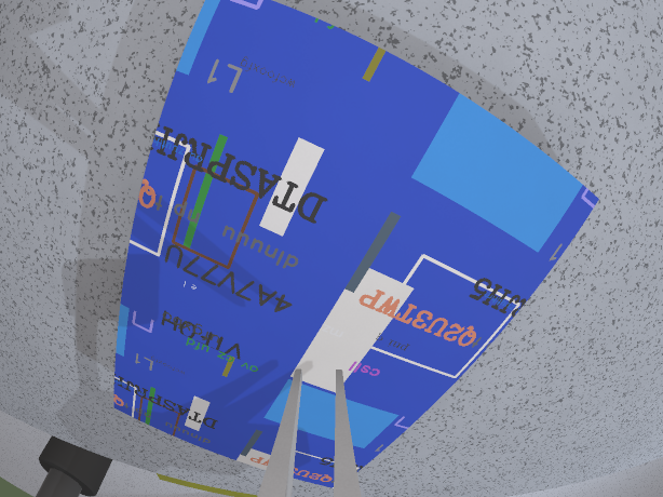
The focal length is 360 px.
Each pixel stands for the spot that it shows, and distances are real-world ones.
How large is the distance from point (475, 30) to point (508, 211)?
7.4cm

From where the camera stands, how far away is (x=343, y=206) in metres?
0.129

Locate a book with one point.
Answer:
(322, 239)

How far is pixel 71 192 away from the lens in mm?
155

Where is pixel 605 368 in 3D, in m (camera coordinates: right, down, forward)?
(0.199, 0.087, 0.198)

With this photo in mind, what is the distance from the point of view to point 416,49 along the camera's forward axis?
0.124 metres

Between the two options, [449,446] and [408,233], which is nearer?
[408,233]

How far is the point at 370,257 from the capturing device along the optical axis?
0.138 m

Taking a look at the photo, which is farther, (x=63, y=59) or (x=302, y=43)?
(x=63, y=59)

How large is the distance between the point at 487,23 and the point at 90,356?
30.5 centimetres

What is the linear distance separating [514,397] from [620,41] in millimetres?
221

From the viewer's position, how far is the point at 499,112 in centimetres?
13.2

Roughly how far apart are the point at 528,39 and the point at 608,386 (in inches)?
9.92

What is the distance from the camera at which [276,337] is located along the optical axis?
6.21 inches

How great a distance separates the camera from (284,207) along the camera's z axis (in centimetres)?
13.0

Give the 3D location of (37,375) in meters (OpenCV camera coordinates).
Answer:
(-0.264, 0.113, 0.232)

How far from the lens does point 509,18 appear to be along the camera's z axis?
11.4 centimetres
